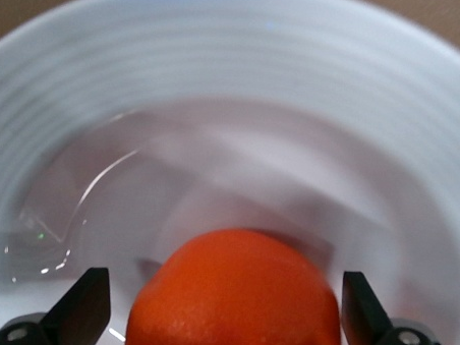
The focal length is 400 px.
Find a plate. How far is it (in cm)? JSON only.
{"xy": [301, 108], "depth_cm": 12.4}
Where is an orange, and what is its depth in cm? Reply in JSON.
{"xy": [238, 309], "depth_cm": 11.7}
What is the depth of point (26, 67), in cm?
11.5
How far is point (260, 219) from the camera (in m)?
0.143
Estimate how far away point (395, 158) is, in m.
0.123
